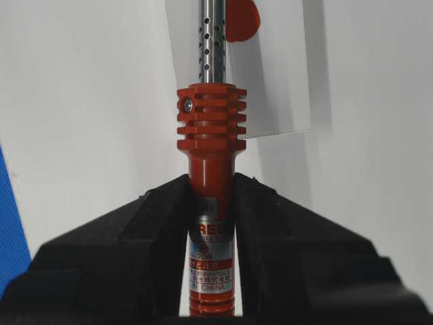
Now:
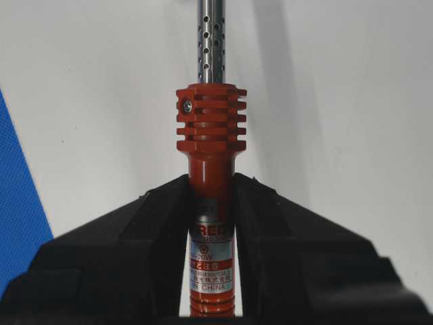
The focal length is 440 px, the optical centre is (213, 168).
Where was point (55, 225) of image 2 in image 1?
out of view
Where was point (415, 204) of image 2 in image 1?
out of view
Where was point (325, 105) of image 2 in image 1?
hidden
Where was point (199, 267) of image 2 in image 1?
moved
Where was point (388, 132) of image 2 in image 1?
hidden
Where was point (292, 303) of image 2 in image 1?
on the gripper
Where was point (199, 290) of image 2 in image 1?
moved
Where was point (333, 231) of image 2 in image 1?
on the gripper
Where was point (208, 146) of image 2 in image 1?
moved
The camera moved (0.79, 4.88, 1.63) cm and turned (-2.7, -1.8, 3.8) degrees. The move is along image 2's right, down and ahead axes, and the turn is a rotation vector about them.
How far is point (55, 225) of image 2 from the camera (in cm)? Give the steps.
Same point in image 1: out of view, so can't triangulate
Depth by eye ≈ 21.3 cm
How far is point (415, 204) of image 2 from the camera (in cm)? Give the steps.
Same point in image 1: out of view, so can't triangulate
Depth by eye ≈ 21.9 cm
